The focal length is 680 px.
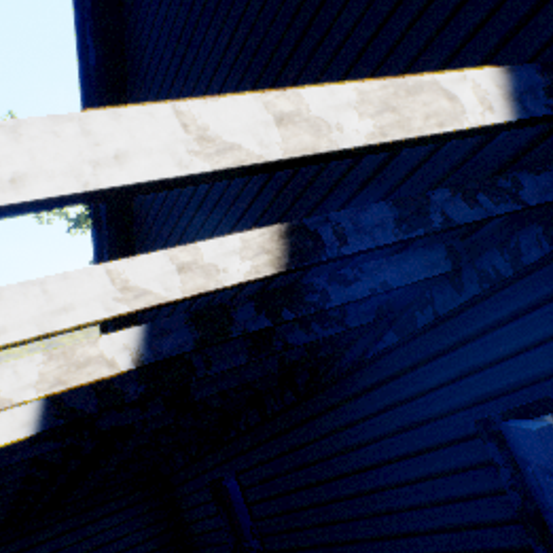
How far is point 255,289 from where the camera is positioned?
5947 mm

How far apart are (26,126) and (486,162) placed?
2.71 metres

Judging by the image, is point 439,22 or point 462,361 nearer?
point 439,22

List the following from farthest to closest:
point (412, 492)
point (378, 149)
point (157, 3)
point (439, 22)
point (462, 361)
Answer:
point (157, 3) → point (412, 492) → point (462, 361) → point (439, 22) → point (378, 149)

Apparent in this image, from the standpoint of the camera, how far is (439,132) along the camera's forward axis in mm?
1596

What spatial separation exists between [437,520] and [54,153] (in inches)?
158

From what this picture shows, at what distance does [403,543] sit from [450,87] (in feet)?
13.1

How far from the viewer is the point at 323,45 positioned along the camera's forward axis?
4332 millimetres

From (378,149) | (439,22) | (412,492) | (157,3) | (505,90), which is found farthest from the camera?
(157,3)

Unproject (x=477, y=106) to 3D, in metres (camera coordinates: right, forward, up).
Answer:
(0.51, 1.69, 0.43)

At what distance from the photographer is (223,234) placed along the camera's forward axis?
624cm

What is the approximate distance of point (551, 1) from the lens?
2.90 m

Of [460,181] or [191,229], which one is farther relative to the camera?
[191,229]

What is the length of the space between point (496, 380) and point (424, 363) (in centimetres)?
57

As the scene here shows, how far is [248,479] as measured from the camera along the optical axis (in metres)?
7.05

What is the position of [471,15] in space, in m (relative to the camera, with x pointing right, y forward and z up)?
(0.96, 3.28, 1.28)

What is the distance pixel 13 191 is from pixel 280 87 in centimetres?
396

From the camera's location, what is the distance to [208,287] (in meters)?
2.11

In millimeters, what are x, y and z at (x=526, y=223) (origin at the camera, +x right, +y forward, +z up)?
(1221, 3296, 263)

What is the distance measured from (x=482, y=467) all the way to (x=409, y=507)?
903 millimetres

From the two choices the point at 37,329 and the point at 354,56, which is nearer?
the point at 37,329

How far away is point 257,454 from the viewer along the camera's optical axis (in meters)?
6.72

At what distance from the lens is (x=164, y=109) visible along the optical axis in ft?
4.33
